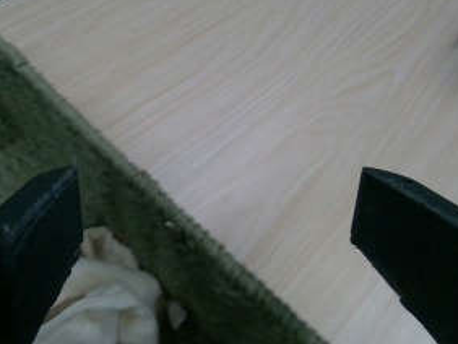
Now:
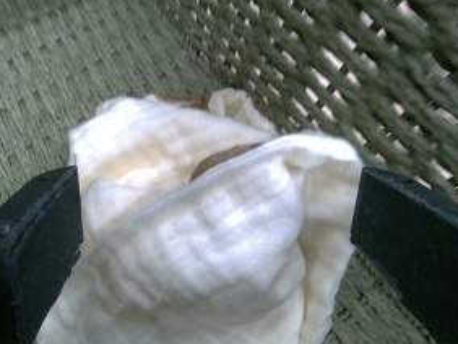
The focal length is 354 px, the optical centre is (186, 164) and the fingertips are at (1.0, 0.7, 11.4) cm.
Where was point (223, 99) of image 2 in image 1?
[88, 238]
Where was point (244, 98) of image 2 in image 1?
[105, 232]
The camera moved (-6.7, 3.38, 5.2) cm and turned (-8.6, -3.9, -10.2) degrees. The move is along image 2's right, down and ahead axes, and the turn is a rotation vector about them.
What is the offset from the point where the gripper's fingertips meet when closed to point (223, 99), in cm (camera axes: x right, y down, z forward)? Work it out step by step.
Match in image 1: (88, 238)
Lens distortion: small
Corrected for the turn = (88, 238) rotated by (8.6, 3.9, 10.2) degrees = (108, 168)
Shift in x = 108 - 223 = -115 px
Pixels from centre = 108 - 186 = -78 px
Depth = (focal length × move right - pixels from centre × move ahead) / shift = (354 × (-6.7) - (-78) × 5.2) / (-115) = (-2371.8 - (-405.6)) / (-115) = -1966.2 / (-115) = 17.1 cm
Right of the camera = (x - centre x) × depth / focal length = (223 - 186) × 17.1 / 354 = 1.8 cm
Down from the camera = (y - centre y) × depth / focal length = (99 - 164) × 17.1 / 354 = -3.1 cm
Offset = (right, down, depth) - fingertips = (1.8, -3.1, 17.1) - (1.0, 0.7, 11.4) = (0.8, -3.8, 5.7) cm
Would the fingertips close on that exact spot? no
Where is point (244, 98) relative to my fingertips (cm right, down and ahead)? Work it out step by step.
Match in image 1: (105, 232)
Lens distortion: small
Corrected for the turn = (105, 232) rotated by (8.6, 3.9, 10.2) degrees = (125, 165)
Shift in x = 125 - 244 = -119 px
Pixels from centre = 125 - 186 = -61 px
Depth = (focal length × move right - pixels from centre × move ahead) / shift = (354 × (-6.7) - (-61) × 5.2) / (-119) = (-2371.8 - (-317.2)) / (-119) = -2054.6 / (-119) = 17.3 cm
Right of the camera = (x - centre x) × depth / focal length = (244 - 186) × 17.3 / 354 = 2.8 cm
Down from the camera = (y - centre y) × depth / focal length = (98 - 164) × 17.3 / 354 = -3.2 cm
Offset = (right, down, depth) - fingertips = (2.8, -3.2, 17.3) - (1.0, 0.7, 11.4) = (1.8, -3.9, 5.9) cm
Would the fingertips close on that exact spot? no
